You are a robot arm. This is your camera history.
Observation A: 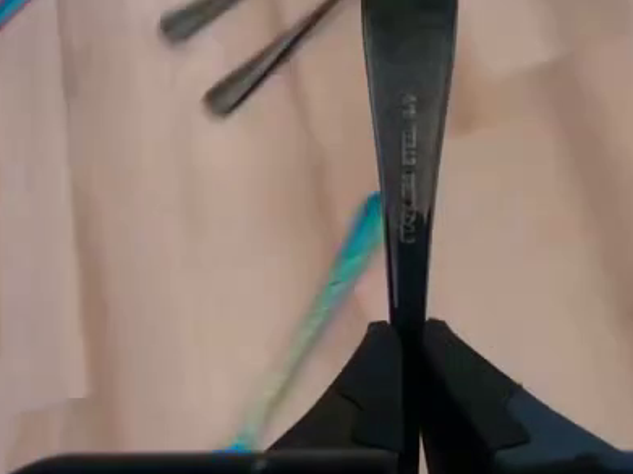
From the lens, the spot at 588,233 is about 22.9 centimeters away.
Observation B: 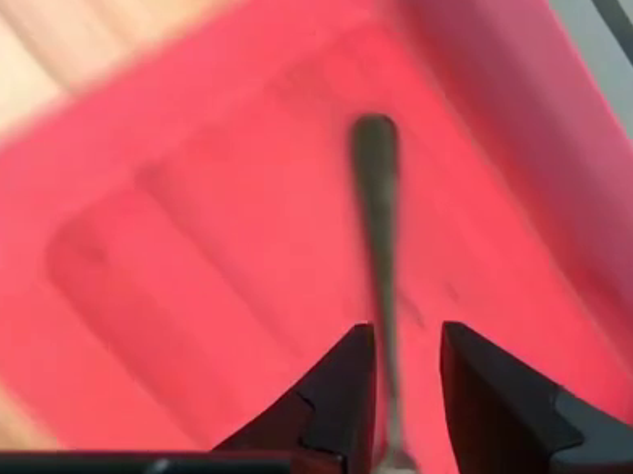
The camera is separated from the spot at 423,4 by 20.6 centimeters.
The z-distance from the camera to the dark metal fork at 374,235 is 21.2 centimeters.
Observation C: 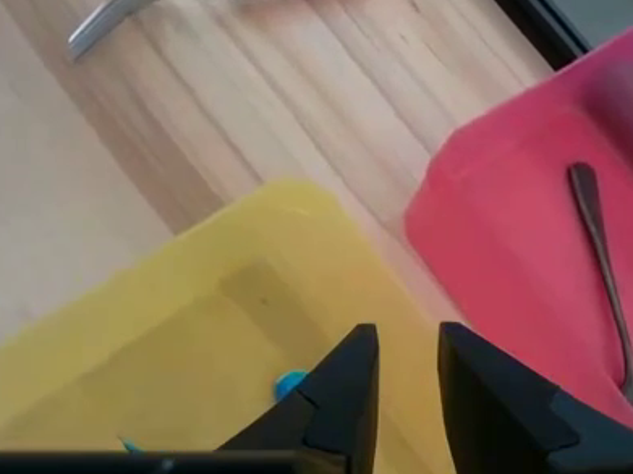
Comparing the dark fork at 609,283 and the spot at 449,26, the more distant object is the spot at 449,26.
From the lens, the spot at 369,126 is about 29.4 centimeters away.
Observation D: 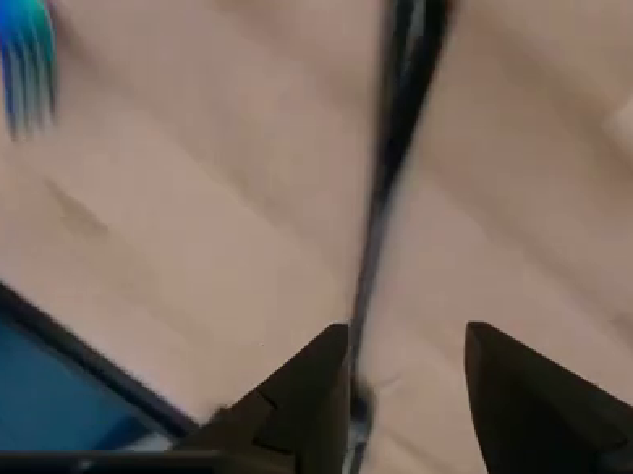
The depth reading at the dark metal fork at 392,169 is 15.9 centimeters.
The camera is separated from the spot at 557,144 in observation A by 24.4 centimeters.
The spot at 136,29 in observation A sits 32.3 centimeters from the camera.
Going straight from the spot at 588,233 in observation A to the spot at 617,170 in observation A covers 3.5 centimeters.
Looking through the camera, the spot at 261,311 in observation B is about 20.3 centimeters away.
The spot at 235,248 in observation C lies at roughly 24.8 centimeters from the camera.
